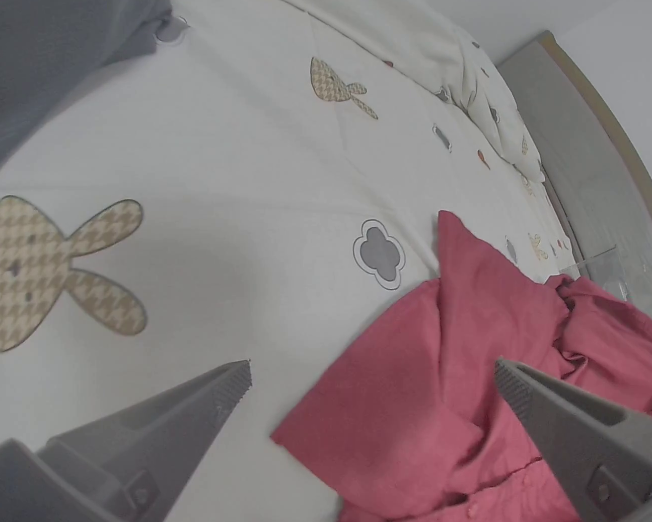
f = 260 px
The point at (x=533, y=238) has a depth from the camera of 414 mm.
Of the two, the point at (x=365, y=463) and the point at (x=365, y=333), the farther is the point at (x=365, y=333).
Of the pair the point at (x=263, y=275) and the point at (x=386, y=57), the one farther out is the point at (x=386, y=57).
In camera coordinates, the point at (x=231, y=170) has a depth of 135 mm.
